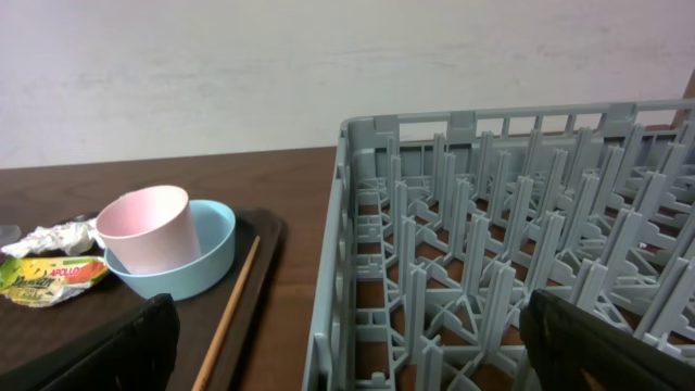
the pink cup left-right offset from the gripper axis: 6 inches to the left
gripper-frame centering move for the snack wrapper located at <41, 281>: 12 inches to the left; 6 inches down
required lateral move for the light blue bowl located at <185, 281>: left
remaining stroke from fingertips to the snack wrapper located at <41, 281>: 8 inches
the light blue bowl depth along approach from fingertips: 7 inches
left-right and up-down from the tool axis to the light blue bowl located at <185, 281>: 6 inches to the left; 5 inches down
